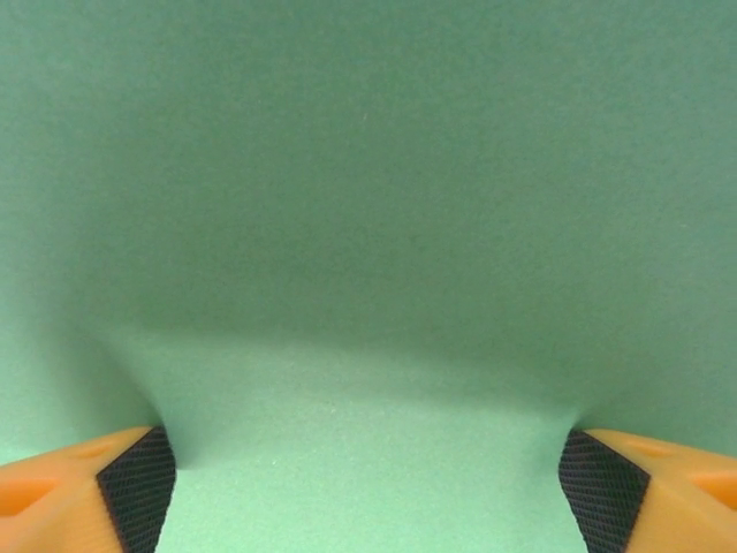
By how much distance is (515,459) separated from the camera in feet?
0.306

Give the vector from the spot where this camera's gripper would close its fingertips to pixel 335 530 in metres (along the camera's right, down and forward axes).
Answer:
(-0.008, 0.024, 0.013)

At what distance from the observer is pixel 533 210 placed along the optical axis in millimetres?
68

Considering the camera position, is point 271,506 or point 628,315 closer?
point 628,315

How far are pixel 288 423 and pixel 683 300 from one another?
0.074 metres

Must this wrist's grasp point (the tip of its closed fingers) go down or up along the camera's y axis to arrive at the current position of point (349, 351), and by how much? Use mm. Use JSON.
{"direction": "up", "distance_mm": 22}

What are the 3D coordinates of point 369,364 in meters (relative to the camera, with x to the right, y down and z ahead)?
(0.001, 0.016, 0.082)

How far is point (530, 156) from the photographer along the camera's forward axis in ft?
0.210

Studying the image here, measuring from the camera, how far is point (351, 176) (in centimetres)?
6.6

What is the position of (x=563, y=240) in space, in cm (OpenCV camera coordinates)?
(3.1, -0.6, 7.0)

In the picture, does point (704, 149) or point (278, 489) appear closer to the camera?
point (704, 149)

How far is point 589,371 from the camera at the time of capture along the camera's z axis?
0.269 feet

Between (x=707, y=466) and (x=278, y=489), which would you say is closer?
(x=707, y=466)

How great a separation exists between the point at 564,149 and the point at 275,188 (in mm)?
42

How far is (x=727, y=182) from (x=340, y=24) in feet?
0.193

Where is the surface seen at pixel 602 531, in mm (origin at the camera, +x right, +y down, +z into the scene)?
(43, 46, 81)

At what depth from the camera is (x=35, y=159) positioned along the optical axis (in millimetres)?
66

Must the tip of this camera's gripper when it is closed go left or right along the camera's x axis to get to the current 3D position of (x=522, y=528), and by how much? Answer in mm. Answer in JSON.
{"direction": "right", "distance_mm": 35}

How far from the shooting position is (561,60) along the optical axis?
58 mm

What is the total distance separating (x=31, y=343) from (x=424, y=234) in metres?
0.073

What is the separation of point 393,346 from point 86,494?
0.173 feet

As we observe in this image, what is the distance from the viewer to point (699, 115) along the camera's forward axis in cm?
6.0

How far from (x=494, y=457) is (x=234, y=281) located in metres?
0.063

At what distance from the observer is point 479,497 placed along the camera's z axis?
99 millimetres

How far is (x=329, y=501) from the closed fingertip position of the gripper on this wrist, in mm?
19
